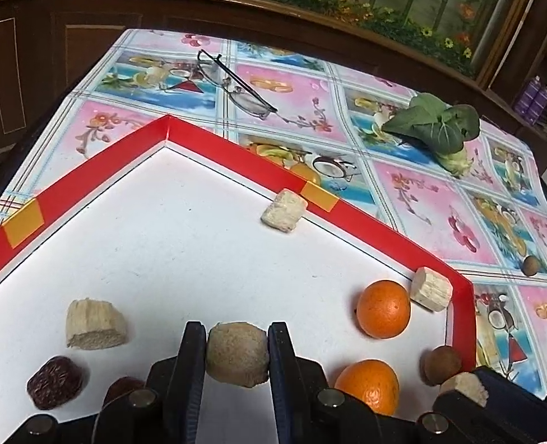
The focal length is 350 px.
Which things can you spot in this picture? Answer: I can see a red-rimmed white tray, orange fruits, pale chunky pieces, dark wrinkled fruits, small round brown items, a leafy green vegetable, a pair of glasses, a patterned tablecloth and dark gripper fingers.
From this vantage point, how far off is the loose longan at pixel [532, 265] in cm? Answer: 29.2 cm
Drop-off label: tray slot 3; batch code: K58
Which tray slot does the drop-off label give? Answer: Tray slot 3
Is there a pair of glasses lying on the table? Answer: Yes, a pair of glasses is lying on the table.
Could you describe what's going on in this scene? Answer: A dark gripper is holding a pale, roundish piece above a white tray with a red rim, where fruits and chunky pieces are scattered about. The tray sits on a colourful patterned tablecloth, with a leafy green vegetable and some glasses beyond it.
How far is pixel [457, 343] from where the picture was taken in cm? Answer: 19.1 cm
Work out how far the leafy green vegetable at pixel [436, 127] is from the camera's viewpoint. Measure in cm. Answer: 37.1 cm
